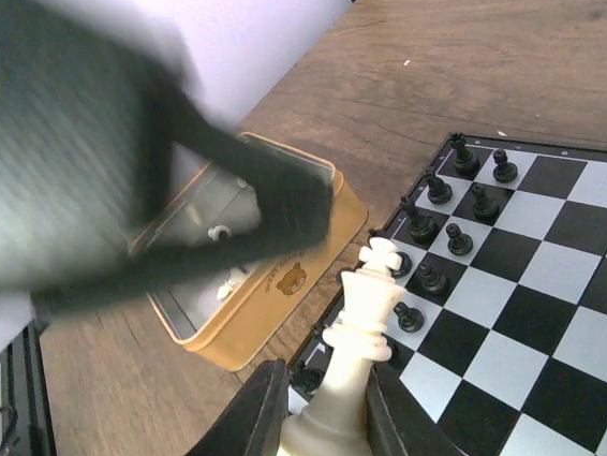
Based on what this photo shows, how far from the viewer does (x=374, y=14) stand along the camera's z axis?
1.918ft

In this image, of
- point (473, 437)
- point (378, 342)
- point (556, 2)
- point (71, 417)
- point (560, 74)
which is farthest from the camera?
point (71, 417)

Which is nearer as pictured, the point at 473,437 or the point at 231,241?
the point at 231,241

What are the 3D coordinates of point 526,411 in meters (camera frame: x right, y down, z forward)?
(0.108, 0.089, 0.196)

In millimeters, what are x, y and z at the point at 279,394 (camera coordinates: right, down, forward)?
(-5, 32, 81)

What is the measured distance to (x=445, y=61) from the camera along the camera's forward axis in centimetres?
42.8

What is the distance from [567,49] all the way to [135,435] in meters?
0.49

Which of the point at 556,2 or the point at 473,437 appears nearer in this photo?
the point at 473,437

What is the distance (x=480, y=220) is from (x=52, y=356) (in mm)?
512

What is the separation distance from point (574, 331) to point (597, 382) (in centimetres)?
2.7

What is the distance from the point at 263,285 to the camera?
31.4 cm

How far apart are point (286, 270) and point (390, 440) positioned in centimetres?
26.0

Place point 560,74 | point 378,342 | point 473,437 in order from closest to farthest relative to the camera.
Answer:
point 378,342 < point 473,437 < point 560,74

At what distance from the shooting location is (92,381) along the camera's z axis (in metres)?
0.44

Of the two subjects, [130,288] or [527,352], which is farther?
[527,352]

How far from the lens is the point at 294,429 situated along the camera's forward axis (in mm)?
84

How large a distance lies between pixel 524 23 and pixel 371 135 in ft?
0.59

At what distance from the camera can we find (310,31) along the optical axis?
699mm

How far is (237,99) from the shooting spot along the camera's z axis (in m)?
0.67

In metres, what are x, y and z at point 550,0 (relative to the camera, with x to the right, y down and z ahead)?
(0.238, -0.219, 0.395)

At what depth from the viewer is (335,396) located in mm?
84

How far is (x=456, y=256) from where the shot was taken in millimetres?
268

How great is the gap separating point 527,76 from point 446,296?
0.22m
